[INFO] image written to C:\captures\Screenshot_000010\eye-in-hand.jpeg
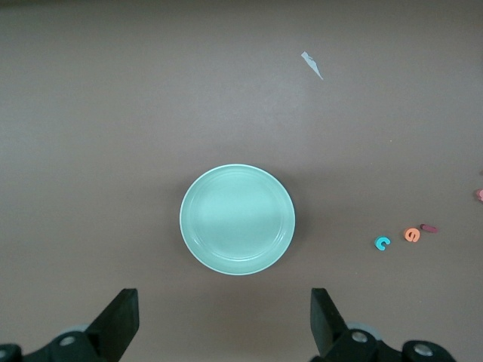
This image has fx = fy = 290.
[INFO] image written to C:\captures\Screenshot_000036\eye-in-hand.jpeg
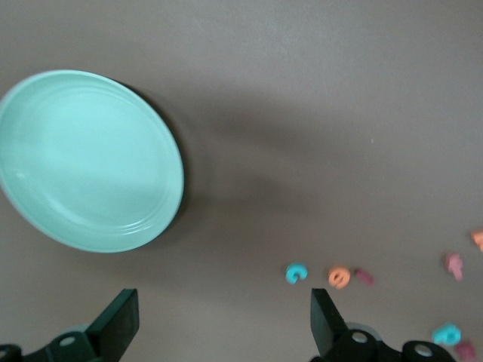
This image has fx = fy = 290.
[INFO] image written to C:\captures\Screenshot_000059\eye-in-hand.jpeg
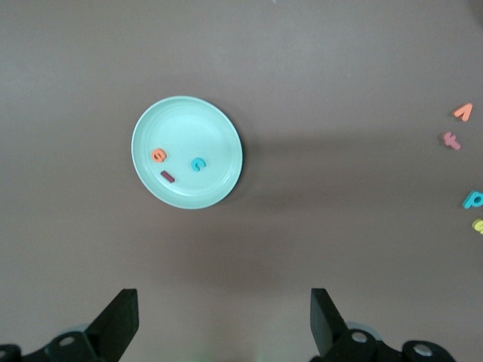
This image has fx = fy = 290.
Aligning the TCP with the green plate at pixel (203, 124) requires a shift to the left.
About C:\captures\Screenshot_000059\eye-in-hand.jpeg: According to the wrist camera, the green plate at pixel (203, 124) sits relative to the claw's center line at 134 mm up.
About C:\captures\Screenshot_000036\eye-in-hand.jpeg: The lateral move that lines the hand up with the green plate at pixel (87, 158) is 160 mm to the left.
